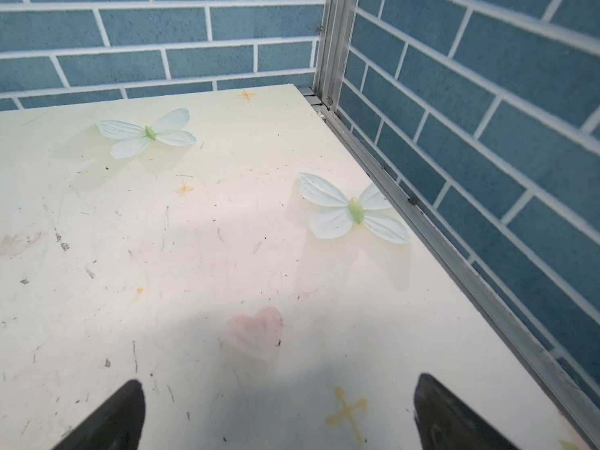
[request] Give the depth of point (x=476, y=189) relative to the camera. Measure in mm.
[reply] Close to 273 millimetres.
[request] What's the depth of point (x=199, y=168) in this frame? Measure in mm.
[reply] It's about 273 millimetres away.
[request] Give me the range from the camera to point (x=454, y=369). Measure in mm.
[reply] Maybe 177 millimetres.
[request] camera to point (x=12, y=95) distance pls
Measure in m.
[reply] I'd say 0.312 metres.
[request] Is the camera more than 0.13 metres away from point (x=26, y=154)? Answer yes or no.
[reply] yes
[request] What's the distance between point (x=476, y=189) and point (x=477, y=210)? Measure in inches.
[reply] That's roughly 0.7 inches.
